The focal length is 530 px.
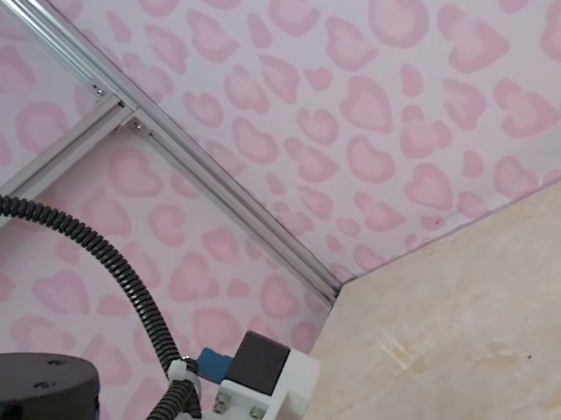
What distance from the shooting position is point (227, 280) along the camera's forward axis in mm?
885

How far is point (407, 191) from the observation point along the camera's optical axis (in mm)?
753

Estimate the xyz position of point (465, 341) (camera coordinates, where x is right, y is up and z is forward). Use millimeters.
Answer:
(185, -123, 510)

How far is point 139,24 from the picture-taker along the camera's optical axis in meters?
0.82

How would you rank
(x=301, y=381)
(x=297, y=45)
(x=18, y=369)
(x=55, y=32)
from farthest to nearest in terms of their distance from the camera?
(x=55, y=32) → (x=297, y=45) → (x=301, y=381) → (x=18, y=369)

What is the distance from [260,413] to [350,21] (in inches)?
19.07

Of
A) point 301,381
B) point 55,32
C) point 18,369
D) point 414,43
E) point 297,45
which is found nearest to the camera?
point 18,369

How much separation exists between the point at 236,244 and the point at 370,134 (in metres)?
0.30

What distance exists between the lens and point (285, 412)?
284 mm

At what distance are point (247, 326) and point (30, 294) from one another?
0.894 ft

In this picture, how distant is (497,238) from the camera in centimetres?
60.1

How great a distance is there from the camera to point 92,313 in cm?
77.5

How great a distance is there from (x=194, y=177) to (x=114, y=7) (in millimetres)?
220

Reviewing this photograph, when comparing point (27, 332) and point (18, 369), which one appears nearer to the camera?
point (18, 369)

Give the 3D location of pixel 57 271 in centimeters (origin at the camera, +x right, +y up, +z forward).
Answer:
(-25.7, -7.9, 77.6)

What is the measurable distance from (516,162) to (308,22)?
0.958 ft

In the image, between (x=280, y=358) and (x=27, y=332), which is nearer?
(x=280, y=358)

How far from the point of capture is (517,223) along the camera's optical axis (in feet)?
1.91

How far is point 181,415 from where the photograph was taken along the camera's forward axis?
10.83 inches

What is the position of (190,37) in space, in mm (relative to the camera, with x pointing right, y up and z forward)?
(-99, 199, 790)

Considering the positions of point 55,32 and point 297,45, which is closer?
point 297,45

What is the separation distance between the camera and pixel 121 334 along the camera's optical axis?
0.78m

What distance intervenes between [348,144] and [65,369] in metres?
0.57
